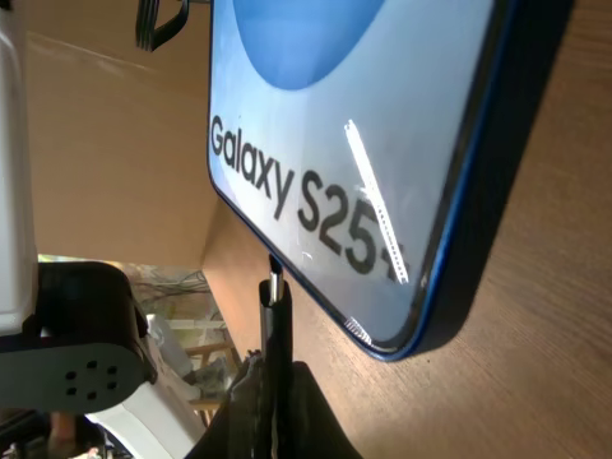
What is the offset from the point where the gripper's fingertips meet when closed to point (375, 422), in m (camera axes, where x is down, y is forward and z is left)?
(0.165, 0.335, -0.077)

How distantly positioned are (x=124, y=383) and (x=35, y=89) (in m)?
0.652

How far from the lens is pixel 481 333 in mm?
344

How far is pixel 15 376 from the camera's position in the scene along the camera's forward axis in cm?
22.8

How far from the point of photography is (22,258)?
216 mm

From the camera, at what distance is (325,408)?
6.9 cm

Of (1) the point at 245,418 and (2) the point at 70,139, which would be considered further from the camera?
(2) the point at 70,139

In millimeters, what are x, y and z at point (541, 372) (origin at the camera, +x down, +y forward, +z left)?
(102, 302, -167)

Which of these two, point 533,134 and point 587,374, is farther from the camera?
point 533,134

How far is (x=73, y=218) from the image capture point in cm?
81.0

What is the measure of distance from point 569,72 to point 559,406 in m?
0.238

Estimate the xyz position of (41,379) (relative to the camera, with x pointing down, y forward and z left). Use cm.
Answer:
(9.0, 23.7, 15.8)

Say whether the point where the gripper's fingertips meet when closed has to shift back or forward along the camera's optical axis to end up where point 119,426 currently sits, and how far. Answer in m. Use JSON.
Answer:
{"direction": "forward", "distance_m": 0.211}

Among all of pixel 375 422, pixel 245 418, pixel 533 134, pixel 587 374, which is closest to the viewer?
pixel 245 418

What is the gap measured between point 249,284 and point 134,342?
44.8cm

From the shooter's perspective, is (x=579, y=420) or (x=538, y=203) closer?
(x=579, y=420)

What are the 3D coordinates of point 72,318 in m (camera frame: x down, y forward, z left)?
(0.057, 0.257, 0.151)

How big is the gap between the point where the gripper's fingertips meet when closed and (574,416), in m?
0.276

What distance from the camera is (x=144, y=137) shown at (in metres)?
0.800

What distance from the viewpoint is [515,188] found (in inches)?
13.13

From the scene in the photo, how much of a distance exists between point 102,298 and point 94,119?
1.938 ft

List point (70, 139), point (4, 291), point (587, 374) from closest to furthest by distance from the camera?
point (4, 291) < point (587, 374) < point (70, 139)

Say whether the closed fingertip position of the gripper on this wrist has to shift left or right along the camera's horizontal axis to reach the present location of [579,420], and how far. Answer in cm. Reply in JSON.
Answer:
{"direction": "right", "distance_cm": 18.4}

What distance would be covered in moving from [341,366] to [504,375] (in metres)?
0.202

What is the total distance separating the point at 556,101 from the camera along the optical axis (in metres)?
0.316

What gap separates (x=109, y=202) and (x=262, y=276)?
384mm

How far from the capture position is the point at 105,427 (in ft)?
1.036
